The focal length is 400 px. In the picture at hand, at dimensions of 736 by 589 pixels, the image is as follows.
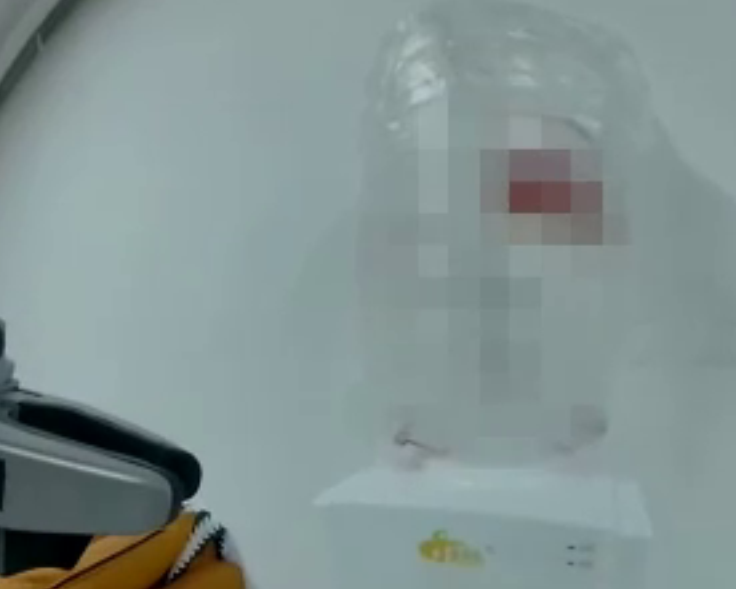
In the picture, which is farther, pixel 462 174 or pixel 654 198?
pixel 654 198

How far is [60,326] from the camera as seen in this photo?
1.214m

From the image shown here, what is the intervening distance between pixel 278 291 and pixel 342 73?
1.358ft

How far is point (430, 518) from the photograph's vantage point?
26.8 cm

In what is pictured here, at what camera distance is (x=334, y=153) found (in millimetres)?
733

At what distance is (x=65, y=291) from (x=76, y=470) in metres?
1.401

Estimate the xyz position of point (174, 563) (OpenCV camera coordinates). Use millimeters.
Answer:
(-428, 519, 678)

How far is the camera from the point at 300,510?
26.43 inches

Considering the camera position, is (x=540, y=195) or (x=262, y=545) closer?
(x=540, y=195)

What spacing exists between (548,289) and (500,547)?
8.22 inches

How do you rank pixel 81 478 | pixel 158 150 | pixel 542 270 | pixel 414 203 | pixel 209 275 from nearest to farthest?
pixel 81 478, pixel 542 270, pixel 414 203, pixel 209 275, pixel 158 150

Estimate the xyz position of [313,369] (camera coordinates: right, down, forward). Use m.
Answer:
(-0.095, 0.124, 0.689)

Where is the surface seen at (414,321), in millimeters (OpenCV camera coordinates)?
(43, 24, 376)

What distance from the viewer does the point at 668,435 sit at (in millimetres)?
416

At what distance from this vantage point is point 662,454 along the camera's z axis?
41.5cm

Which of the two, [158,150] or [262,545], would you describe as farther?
[158,150]

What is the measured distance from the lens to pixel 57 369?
3.969 feet

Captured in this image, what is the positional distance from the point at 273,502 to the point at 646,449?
0.663m

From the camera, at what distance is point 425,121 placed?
0.389m

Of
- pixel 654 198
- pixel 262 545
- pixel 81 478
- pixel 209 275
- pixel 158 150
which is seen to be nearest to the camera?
pixel 81 478

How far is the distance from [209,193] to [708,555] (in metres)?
1.110

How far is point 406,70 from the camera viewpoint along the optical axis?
1.388 feet

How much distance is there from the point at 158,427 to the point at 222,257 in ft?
1.432
